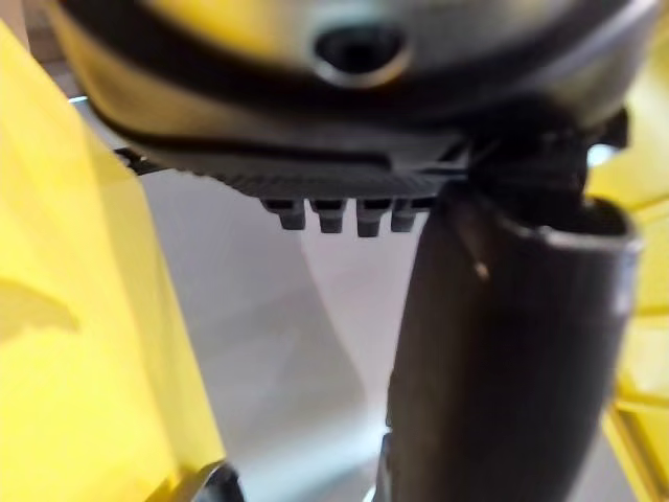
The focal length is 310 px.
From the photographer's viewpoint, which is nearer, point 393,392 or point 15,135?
point 393,392

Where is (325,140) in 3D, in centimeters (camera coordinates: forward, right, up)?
(5.1, -0.4, 2.1)

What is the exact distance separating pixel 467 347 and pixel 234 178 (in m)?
0.05

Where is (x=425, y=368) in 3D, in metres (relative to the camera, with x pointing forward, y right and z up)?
(0.061, 0.015, -0.019)

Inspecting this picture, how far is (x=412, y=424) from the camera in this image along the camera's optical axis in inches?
2.57

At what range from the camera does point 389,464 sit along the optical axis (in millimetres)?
76

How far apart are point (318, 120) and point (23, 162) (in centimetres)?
31.5

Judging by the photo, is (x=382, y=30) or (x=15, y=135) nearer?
(x=382, y=30)

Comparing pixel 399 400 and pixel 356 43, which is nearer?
pixel 356 43

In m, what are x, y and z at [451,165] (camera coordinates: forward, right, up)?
(0.054, 0.018, 0.018)

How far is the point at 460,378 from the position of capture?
0.171ft

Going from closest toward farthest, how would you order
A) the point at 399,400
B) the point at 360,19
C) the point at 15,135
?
the point at 360,19 → the point at 399,400 → the point at 15,135

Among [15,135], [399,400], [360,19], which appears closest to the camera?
[360,19]

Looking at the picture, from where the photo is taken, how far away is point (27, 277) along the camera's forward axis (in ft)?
0.65

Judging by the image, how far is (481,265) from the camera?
0.156ft

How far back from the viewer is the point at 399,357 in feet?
0.23

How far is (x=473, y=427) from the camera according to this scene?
0.05 metres

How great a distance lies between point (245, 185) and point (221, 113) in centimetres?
2.0

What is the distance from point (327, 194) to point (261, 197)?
0.02m

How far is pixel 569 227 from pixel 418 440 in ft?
0.16

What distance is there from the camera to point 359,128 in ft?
0.16

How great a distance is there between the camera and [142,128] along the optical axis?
5.0cm

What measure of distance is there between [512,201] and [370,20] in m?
0.03
